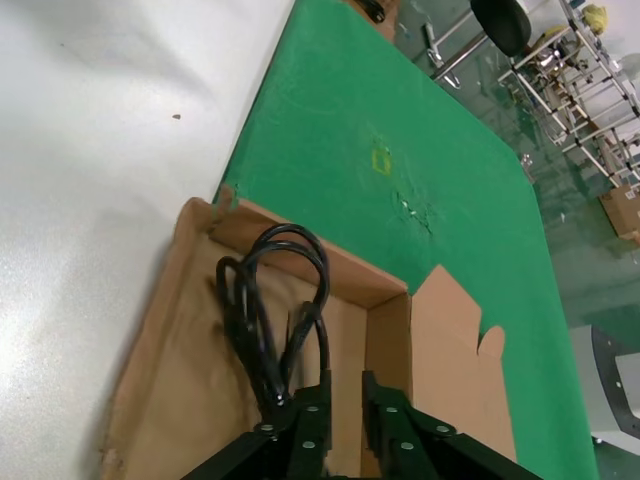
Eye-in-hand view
Input: What's the depth of the surface at 139,69 in this frame (millimetres)? Use a full sentence.
Output: The distance from the camera to the surface at 139,69 is 342 mm.
Input: Distance of the surface at 610,102 relative to the surface at 416,142 (millimetres)? Use a full sentence.
Output: The 3D distance between the surface at 416,142 and the surface at 610,102 comes to 4740 mm.
Input: Is the surface at 416,142 nearer than 1400 mm to the camera or not?
Output: yes
Input: What depth would a depth sensor at the camera report for the surface at 610,102 (millimetres)? Use a full sentence.
Output: From the viewpoint of this photo, the surface at 610,102 is 4088 mm away.
Input: Looking at this photo, what's the depth of the surface at 284,301 (millimetres)? Use a full sentence.
Output: In camera coordinates, the surface at 284,301 has a depth of 326 mm.
Input: Do you think the surface at 480,85 or the surface at 283,298 is closer to the camera? Use a full sentence.
Output: Between the surface at 480,85 and the surface at 283,298, the one that comes first in depth is the surface at 283,298.
